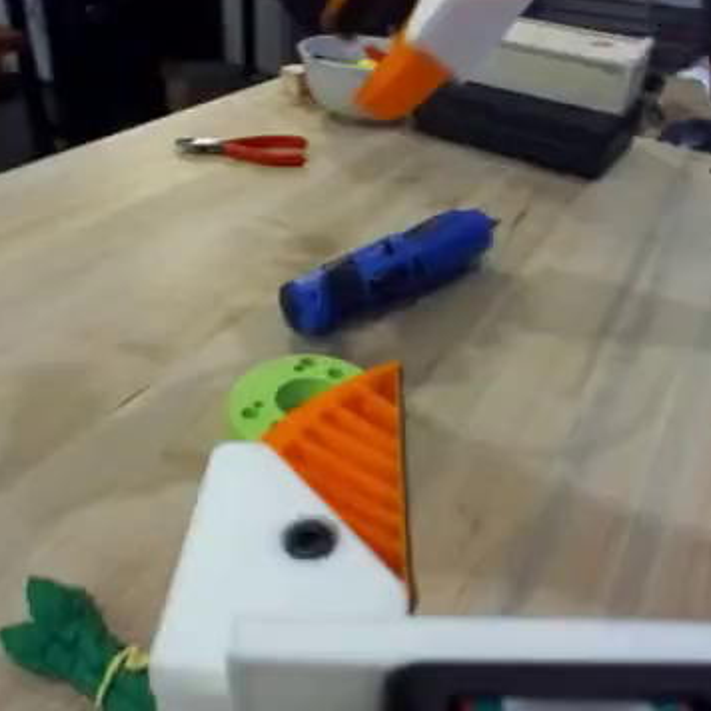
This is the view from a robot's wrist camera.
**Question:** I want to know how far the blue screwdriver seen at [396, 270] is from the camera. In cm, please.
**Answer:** 51.7 cm or so.

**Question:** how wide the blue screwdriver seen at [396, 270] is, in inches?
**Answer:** Looks like 2.0 in.

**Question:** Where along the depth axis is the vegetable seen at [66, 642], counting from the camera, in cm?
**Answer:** The vegetable seen at [66, 642] sits about 28.3 cm away.

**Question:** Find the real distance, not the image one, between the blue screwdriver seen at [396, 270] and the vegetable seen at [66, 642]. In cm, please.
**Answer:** approx 31.8 cm

